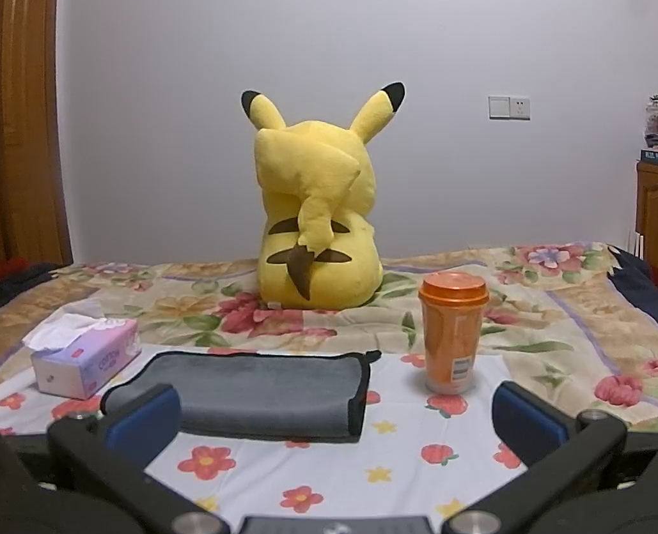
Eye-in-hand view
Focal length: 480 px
Tell me how far into the scene the point at (46, 373) sits, measured from the camera.
approximately 53.5 cm
Tell me how far into the scene the point at (333, 434) sits, measured from the camera.
approximately 45.7 cm
Tell me how far into the scene the point at (595, 454) sits, measured from the camera.
approximately 6.9 cm
